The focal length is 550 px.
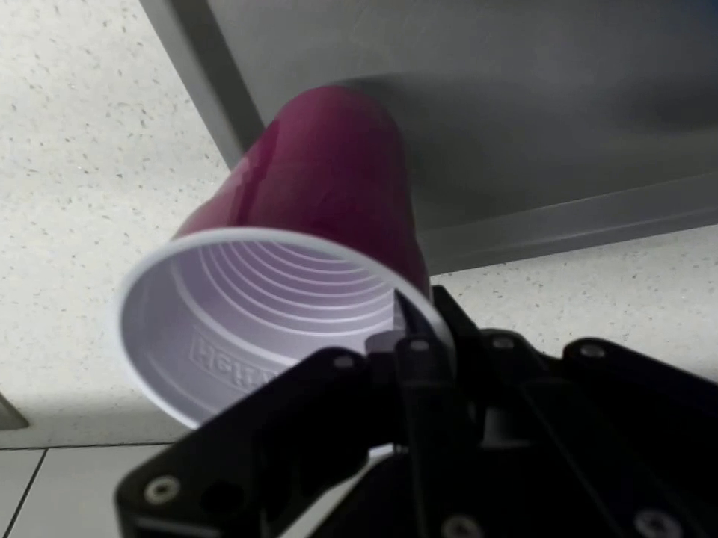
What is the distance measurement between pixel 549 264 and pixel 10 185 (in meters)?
0.307

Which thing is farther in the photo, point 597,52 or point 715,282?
point 715,282

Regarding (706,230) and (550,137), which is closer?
(550,137)

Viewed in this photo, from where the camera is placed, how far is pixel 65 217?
0.304 metres

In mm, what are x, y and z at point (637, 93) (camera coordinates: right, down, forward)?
(122, -77, 247)

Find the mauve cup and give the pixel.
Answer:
(329, 165)

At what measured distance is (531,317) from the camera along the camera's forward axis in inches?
13.99

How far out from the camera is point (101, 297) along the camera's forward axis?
0.352 metres

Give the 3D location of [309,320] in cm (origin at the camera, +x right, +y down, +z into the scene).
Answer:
(-1.9, 1.9, 20.4)

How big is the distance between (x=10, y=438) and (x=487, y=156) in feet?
1.606

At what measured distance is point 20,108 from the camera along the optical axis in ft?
0.843

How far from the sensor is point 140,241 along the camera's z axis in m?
0.317

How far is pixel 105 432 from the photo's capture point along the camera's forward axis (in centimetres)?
47.5

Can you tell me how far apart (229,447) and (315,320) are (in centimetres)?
11.2

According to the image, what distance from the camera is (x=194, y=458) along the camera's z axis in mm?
90

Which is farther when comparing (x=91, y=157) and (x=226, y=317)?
(x=91, y=157)

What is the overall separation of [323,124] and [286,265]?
5.4 cm

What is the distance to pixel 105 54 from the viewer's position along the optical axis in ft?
0.782
